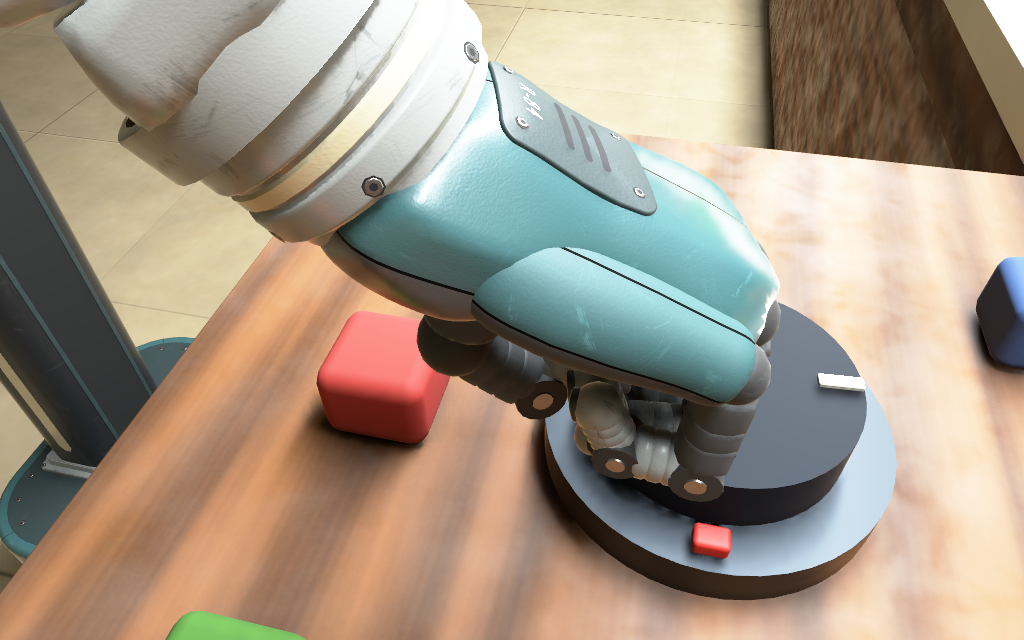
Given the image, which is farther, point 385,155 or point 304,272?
point 304,272

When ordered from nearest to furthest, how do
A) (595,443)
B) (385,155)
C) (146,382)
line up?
(385,155) < (595,443) < (146,382)

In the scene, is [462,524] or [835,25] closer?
[462,524]

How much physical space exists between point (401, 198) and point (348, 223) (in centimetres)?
1.2

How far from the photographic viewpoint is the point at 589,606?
11.02 inches

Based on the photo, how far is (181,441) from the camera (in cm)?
33.9

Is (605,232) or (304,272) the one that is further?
(304,272)

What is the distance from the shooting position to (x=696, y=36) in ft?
8.38

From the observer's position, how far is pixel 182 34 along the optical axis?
100 mm

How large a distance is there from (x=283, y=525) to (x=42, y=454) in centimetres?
90.8

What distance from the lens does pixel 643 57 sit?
2.44m

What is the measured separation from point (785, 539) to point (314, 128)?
240 millimetres

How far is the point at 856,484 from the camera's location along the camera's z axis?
0.29 m

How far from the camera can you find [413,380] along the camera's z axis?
1.024 ft

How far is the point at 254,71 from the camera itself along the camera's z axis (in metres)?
0.11

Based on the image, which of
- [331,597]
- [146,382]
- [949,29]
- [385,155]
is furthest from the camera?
[146,382]

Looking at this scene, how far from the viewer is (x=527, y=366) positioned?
8.63 inches

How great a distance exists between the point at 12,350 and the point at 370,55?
2.907 ft

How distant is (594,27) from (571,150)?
2.69 meters

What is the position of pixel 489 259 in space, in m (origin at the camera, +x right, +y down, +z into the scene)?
(-0.004, -0.011, 0.135)

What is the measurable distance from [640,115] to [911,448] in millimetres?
1956

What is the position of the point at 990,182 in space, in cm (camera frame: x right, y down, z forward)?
(31.9, -9.2, 48.2)

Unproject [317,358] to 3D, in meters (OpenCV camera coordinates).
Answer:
(-0.101, 0.020, 0.376)
